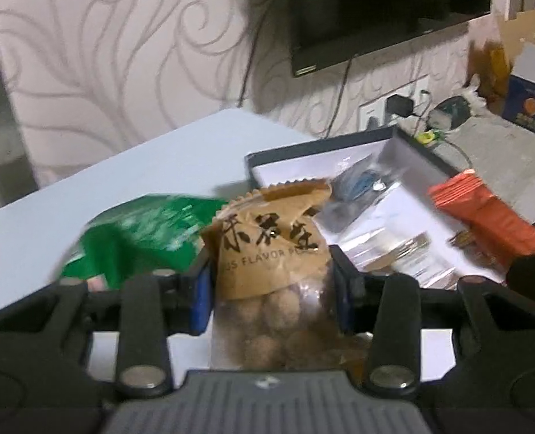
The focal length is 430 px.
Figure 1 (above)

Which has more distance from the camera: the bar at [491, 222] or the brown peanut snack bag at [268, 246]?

That would be the bar.

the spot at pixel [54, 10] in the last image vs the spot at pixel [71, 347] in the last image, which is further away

The spot at pixel [54, 10] in the last image is further away.

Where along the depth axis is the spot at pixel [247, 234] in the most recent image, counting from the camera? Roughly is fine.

Close to 127 mm.

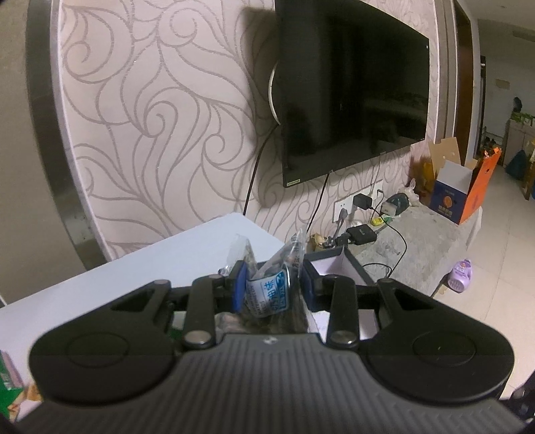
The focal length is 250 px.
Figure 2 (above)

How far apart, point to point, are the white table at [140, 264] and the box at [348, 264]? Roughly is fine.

Close to 325 mm.

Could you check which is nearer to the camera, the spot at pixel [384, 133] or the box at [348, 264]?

The box at [348, 264] is nearer.

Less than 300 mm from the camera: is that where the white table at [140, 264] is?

no

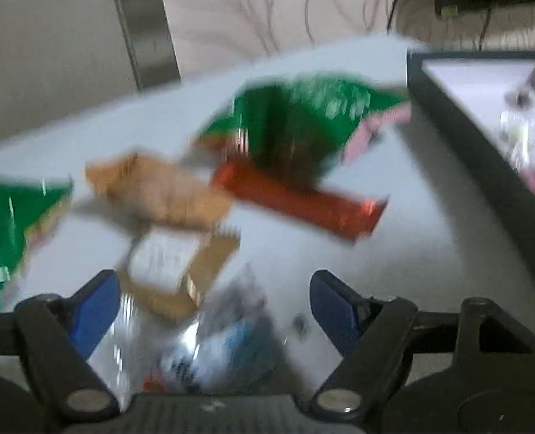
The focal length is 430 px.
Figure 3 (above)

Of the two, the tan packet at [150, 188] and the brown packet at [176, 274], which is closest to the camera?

The brown packet is closer to the camera.

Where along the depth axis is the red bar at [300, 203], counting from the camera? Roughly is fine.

Looks like 261 mm.

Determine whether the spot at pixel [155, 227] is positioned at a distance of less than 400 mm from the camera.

yes

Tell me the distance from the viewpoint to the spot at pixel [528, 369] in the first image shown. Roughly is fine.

It's about 57 mm away.

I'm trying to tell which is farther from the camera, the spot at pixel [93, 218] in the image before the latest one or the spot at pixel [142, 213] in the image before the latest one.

The spot at pixel [142, 213] in the image before the latest one is the more distant one.

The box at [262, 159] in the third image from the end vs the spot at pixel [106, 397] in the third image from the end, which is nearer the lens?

The spot at pixel [106, 397] in the third image from the end sits closer.

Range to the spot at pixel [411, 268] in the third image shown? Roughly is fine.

223 mm from the camera.

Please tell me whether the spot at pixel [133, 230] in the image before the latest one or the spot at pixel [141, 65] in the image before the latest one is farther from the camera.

That's the spot at pixel [133, 230] in the image before the latest one.

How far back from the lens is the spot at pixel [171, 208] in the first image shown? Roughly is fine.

About 307 mm.

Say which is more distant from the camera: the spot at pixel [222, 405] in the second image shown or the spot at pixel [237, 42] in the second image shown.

My answer is the spot at pixel [237, 42] in the second image shown.

